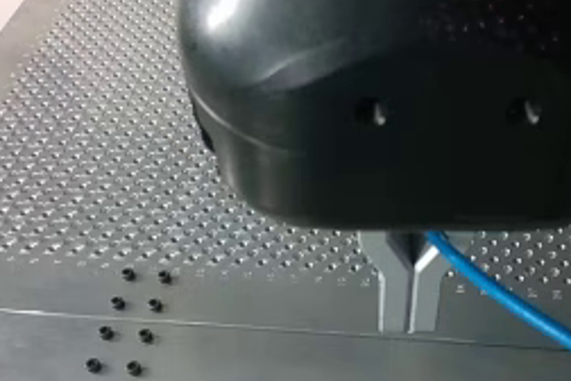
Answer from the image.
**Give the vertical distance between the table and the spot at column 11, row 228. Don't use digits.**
Zero centimetres

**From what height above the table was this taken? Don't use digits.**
Forty-four centimetres

